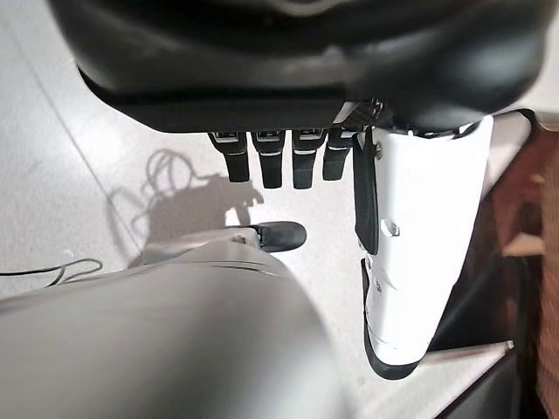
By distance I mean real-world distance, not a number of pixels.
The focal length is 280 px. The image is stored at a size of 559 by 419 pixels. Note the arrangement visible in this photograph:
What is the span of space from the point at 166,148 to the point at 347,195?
1.268 feet

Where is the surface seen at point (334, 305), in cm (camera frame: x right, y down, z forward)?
(9.5, 21.2, 59.6)

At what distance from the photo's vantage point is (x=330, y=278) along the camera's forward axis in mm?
597

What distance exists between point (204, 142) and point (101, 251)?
299 millimetres

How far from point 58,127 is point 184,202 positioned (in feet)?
0.92

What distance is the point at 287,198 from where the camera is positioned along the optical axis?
0.59 meters

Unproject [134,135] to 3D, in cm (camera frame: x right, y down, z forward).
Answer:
(-30.8, -13.7, 55.6)

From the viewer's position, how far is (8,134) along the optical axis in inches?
20.94

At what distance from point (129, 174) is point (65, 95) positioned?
0.645 feet

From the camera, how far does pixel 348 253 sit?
608 millimetres

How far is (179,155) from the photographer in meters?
0.56

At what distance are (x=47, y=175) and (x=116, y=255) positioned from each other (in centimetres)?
20.2

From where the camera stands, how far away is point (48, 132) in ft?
1.79

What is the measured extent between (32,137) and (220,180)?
1.206 ft

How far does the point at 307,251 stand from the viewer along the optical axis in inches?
23.38

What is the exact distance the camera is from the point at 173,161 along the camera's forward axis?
0.56 m

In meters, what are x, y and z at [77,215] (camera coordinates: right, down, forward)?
(-0.421, 0.020, 0.555)

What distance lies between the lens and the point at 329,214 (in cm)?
60.5
